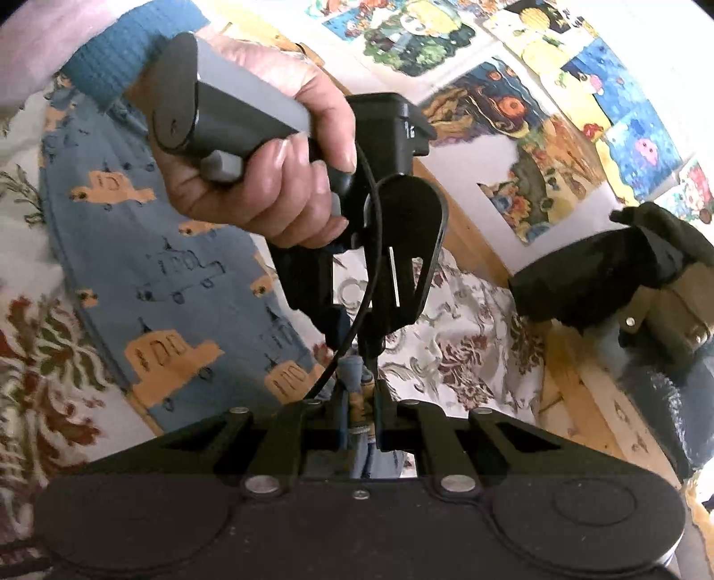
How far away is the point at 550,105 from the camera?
74.3cm

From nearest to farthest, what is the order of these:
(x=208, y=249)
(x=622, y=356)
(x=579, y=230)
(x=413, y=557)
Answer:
(x=413, y=557)
(x=208, y=249)
(x=622, y=356)
(x=579, y=230)

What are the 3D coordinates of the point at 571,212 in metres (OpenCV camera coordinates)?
(0.638, -0.290, 0.837)

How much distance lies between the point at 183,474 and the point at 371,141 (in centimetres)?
18.9

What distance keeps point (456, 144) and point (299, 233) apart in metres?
0.878

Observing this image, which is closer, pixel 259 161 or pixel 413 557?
pixel 413 557

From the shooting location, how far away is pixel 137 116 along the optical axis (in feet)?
0.865

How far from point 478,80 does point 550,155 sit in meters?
0.308

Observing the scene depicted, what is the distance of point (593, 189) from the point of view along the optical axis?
79.3 centimetres

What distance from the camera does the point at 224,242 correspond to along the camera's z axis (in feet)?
0.997

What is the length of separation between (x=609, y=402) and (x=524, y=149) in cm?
72.4

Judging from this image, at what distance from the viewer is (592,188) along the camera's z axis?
2.602 ft

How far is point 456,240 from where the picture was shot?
89.7 cm

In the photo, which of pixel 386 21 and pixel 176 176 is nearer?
pixel 176 176

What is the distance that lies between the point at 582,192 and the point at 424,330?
2.364ft

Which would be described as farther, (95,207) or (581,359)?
(581,359)

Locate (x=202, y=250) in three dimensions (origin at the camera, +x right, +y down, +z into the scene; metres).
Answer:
(-0.148, -0.053, 0.282)

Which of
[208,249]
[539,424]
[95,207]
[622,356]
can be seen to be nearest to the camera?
[95,207]

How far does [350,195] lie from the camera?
183 mm

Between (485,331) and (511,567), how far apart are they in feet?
1.972

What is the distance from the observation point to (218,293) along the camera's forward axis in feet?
0.895

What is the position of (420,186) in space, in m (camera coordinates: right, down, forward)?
(0.033, -0.068, 0.176)

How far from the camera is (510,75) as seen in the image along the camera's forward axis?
0.741 metres
